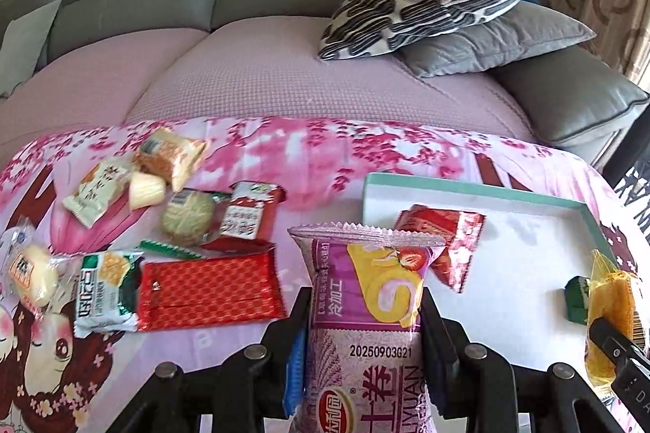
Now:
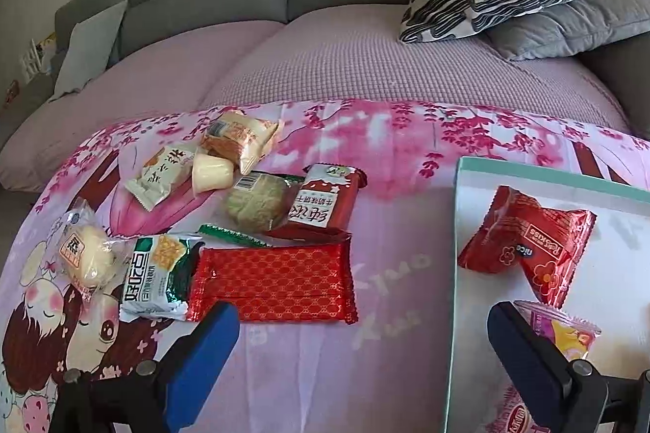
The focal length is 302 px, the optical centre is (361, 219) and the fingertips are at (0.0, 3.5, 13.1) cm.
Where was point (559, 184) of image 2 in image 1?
[459, 193]
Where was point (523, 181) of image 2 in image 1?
[426, 192]
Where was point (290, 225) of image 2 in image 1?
[222, 238]
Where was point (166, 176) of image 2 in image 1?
[103, 193]
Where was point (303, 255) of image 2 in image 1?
[236, 264]
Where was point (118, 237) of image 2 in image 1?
[61, 255]
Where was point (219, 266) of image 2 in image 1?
[161, 278]
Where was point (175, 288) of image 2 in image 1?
[125, 301]
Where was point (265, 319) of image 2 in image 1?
[208, 323]
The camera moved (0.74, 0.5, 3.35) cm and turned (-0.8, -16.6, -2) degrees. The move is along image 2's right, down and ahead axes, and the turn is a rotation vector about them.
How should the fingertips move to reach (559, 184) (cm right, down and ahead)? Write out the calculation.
Match in image 1: (459, 193)
Lens distortion: too large to triangulate
Depth by eye: about 22.0 cm
Right of the camera: about 17.1 cm
Down from the camera: about -3.0 cm
From the fingertips = (right, down, depth) - fingertips = (17.1, -3.0, 22.0) - (0.0, 3.5, 13.1) = (17.1, -6.5, 8.9) cm
Between the fingers? no
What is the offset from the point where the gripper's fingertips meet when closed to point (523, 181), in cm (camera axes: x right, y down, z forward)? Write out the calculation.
Match in image 1: (426, 192)
Lens distortion: too large to triangulate
Depth by eye: about 22.7 cm
Right of the camera: about 13.7 cm
Down from the camera: about -3.2 cm
From the fingertips = (right, down, depth) - fingertips = (13.7, -3.2, 22.7) - (0.0, 3.5, 13.1) = (13.7, -6.7, 9.6) cm
Between the fingers? no
